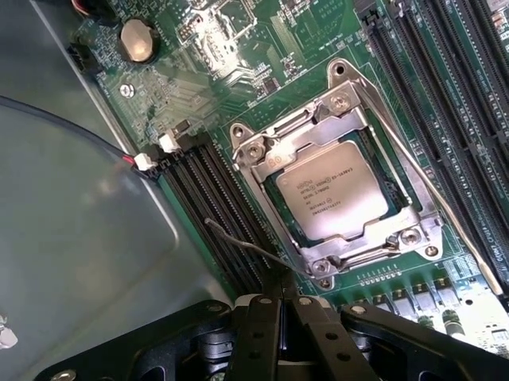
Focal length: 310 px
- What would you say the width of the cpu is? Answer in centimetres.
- Approx. 4.3 cm.
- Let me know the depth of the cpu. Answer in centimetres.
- Approx. 14.7 cm.
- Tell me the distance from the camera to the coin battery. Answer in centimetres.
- Approx. 16.0 cm.
